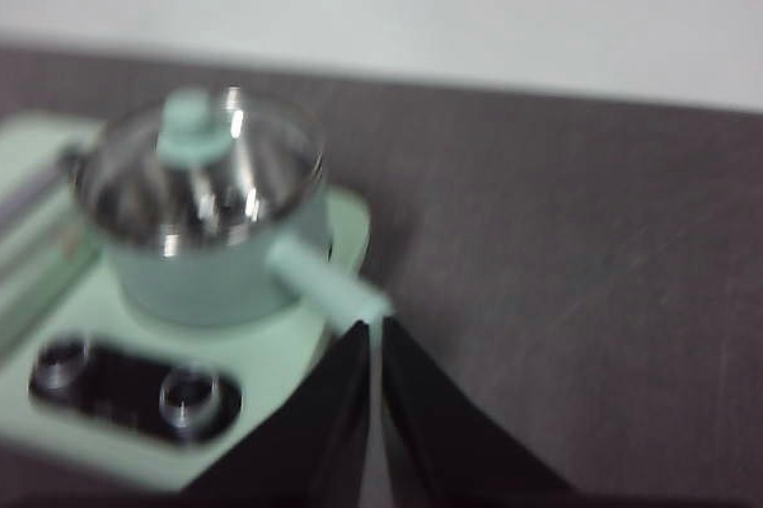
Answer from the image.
Prompt: Camera distance of the lid?
(a) 12 centimetres
(b) 21 centimetres
(c) 7 centimetres
(d) 35 centimetres
Response: (d)

Prompt: Lateral shift needed to align the end effector with the lid?
(a) 11 centimetres right
(b) 11 centimetres left
Response: (b)

Prompt: What direction, left or right, puts the gripper in line with the pot handle at pixel [343, 297]?
(a) right
(b) left
Response: (b)

Prompt: Find the depth of the pot handle at pixel [343, 297].
(a) 18 centimetres
(b) 32 centimetres
Response: (b)

